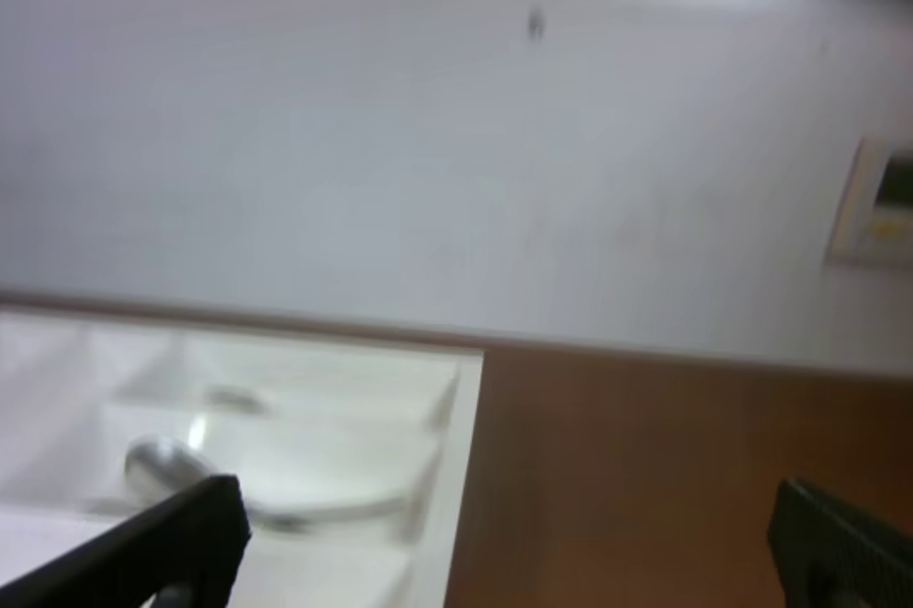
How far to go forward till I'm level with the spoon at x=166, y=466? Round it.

0.22 metres

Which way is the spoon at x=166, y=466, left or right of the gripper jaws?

Left

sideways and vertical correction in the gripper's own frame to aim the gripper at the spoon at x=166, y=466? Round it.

0.23 metres left and 0.19 metres down

